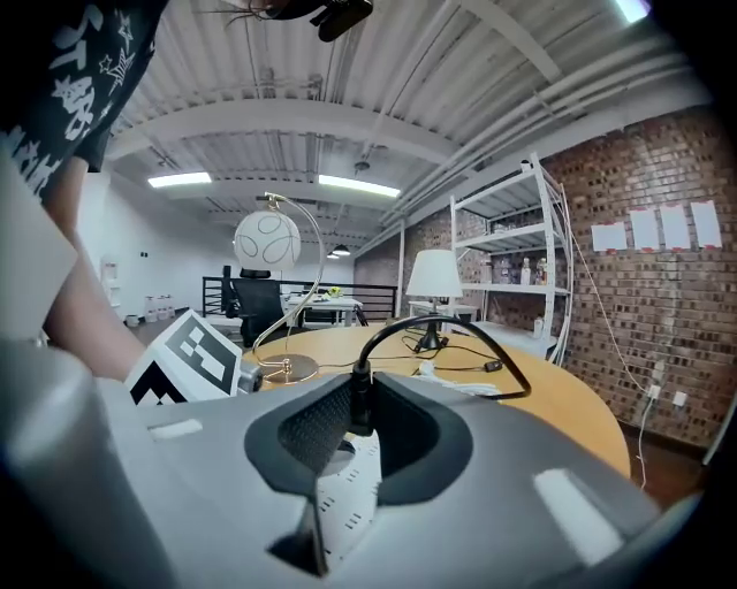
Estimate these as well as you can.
**Question:** how far away is the ceiling lights located at (351, 185) from the spot at (491, 238)
**Answer:** 5.5 feet

**Question:** distance camera the spot at (491, 238)
**Answer:** 3.7 feet

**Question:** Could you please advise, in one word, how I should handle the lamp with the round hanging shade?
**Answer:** Gently

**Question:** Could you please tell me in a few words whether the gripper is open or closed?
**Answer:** Mostly closed, around a black cable

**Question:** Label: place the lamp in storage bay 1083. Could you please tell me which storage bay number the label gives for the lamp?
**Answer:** The label gives storage bay 1083 for the lamp.

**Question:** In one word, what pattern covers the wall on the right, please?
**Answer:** Brick

